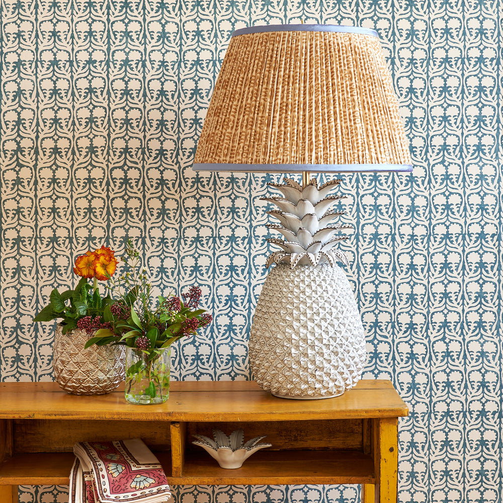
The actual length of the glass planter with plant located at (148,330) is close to one foot.
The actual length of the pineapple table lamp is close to two feet.
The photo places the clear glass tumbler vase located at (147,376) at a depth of five feet.
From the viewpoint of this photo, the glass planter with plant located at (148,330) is five feet away.
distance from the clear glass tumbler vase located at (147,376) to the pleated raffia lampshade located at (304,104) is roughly two feet
